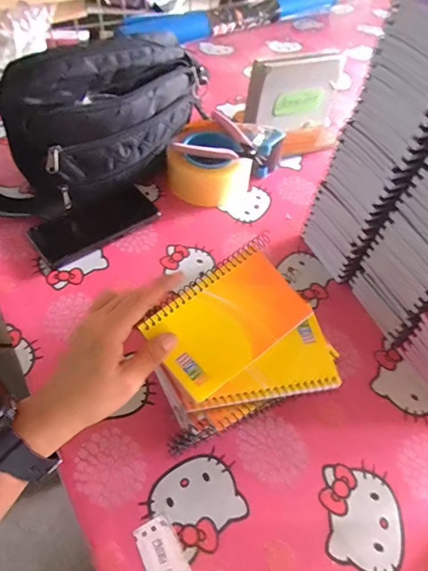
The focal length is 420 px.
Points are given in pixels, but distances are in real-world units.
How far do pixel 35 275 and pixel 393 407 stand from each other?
0.432 meters

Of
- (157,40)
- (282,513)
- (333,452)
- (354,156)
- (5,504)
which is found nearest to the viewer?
(5,504)

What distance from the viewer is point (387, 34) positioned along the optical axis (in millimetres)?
383

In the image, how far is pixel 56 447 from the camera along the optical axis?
0.992 ft

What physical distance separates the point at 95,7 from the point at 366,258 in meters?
0.818

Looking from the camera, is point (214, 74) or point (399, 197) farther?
point (214, 74)

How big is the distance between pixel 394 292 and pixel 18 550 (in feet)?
3.585

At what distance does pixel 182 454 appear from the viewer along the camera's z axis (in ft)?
1.273

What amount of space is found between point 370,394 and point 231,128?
410 mm

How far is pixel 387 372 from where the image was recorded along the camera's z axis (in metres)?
0.459

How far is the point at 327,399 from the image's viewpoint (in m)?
0.432

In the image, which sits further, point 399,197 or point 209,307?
point 399,197

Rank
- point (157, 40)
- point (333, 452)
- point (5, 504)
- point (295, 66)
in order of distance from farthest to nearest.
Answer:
1. point (295, 66)
2. point (157, 40)
3. point (333, 452)
4. point (5, 504)

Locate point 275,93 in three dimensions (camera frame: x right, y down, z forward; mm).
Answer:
(93, -292, 659)

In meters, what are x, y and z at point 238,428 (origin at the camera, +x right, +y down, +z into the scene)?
(0.023, 0.140, 0.408)

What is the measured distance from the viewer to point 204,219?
0.590 metres

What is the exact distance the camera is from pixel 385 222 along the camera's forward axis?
0.446 metres

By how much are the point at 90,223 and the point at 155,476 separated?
0.377 meters

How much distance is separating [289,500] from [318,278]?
0.269 m

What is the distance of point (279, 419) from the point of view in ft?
1.362

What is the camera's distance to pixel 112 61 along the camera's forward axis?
1.648 feet

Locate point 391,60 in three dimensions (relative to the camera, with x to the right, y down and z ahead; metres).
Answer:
(0.157, -0.199, 0.387)

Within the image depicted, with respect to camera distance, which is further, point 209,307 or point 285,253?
point 285,253
